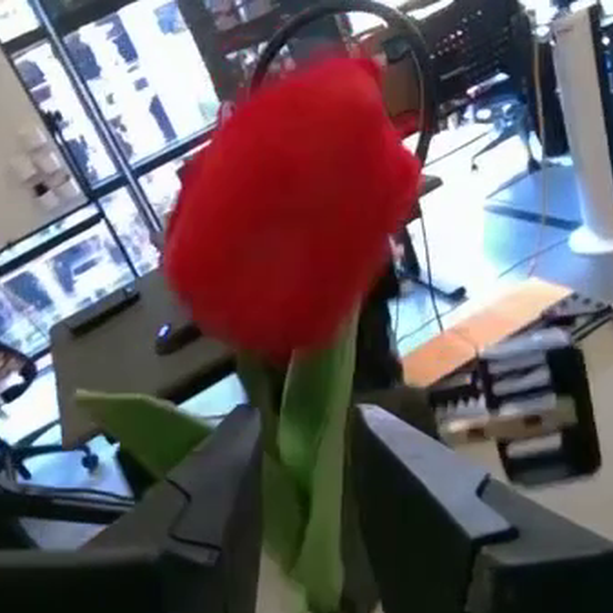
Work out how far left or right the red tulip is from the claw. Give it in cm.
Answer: 0.6 left
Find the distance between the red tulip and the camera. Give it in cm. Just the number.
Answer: 8.7
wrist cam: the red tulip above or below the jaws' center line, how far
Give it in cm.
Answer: 4.3 up
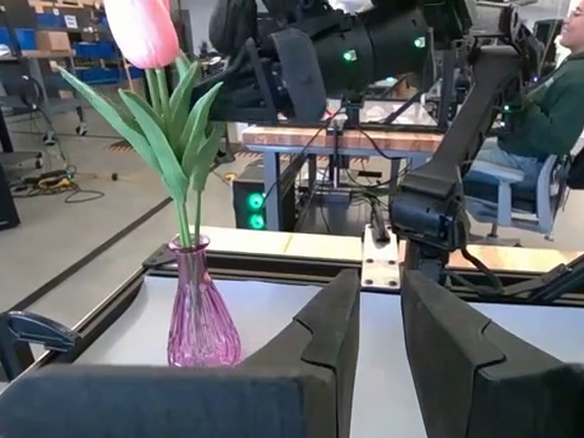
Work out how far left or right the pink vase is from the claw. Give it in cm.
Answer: 14.1 left
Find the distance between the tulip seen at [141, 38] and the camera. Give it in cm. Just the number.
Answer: 20.8
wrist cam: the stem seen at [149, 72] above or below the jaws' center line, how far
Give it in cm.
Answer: 6.0 up
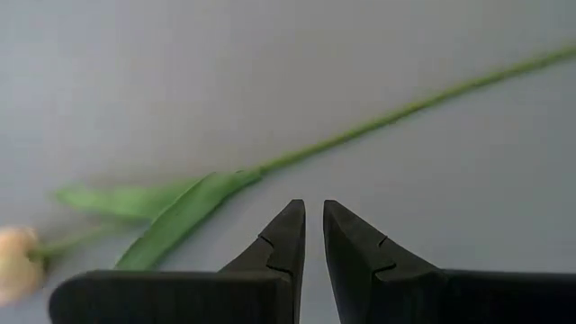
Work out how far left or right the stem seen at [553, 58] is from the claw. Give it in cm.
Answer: 12.3 right
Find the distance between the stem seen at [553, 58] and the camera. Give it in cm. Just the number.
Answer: 14.6
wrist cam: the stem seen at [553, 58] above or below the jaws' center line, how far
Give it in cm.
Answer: 5.6 up
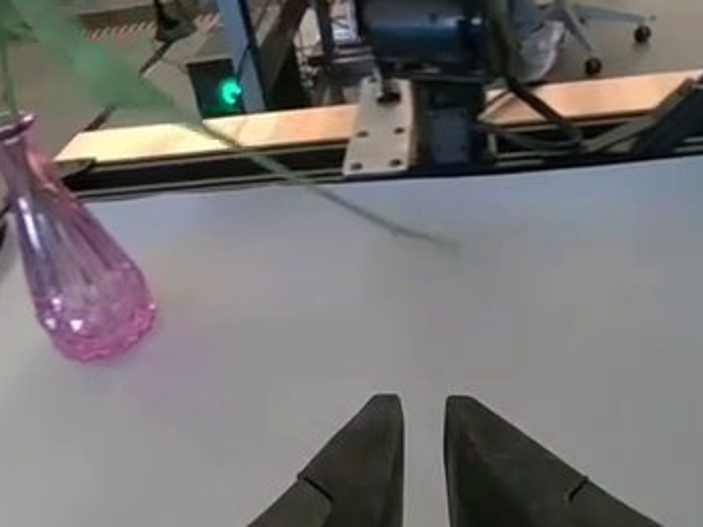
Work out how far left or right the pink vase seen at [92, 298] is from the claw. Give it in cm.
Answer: 17.6 left
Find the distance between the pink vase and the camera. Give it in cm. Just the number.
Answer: 39.0
